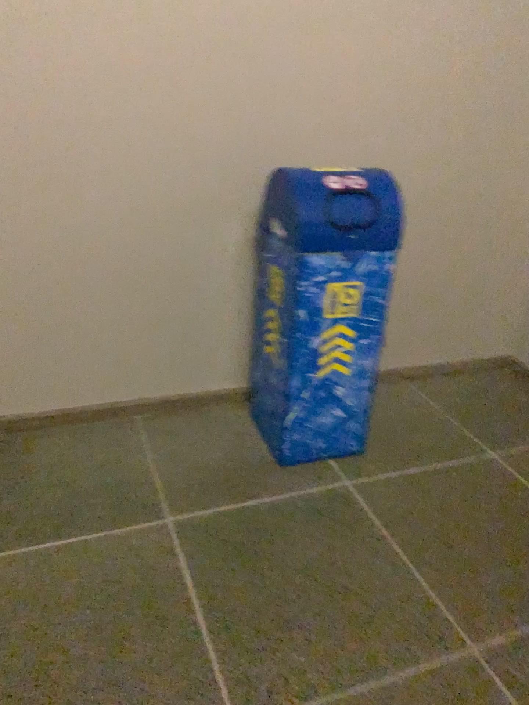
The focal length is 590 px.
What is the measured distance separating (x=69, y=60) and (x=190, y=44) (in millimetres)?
410

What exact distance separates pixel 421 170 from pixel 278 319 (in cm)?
106

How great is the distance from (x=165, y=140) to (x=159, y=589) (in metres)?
1.51

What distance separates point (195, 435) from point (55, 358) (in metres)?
0.64

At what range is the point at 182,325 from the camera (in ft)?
8.10

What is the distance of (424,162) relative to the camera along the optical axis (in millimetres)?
2553

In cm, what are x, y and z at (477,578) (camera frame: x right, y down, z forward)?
(66, 72, 182)

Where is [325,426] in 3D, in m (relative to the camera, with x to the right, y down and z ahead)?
(0.24, 0.32, 2.27)

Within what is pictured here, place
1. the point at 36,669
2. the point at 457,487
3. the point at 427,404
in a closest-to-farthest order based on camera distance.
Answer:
1. the point at 36,669
2. the point at 457,487
3. the point at 427,404

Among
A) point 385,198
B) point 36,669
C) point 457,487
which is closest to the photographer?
point 36,669

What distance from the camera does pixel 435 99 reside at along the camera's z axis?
8.00 ft

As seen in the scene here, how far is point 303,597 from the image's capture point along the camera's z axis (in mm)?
1704

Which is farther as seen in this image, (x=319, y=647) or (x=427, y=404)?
(x=427, y=404)

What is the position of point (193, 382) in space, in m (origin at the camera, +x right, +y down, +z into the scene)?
(-0.31, 0.17, 2.60)

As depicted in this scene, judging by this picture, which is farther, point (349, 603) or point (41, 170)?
point (41, 170)

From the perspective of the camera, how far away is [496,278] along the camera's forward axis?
300 centimetres

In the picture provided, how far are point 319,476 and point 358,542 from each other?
13.8 inches

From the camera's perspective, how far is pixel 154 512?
1.98 meters

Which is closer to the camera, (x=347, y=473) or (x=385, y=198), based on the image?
(x=385, y=198)

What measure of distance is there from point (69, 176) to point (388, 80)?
129cm

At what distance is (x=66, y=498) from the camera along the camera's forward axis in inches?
79.4

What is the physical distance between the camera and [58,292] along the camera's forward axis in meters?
2.22

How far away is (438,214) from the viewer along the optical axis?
8.85ft
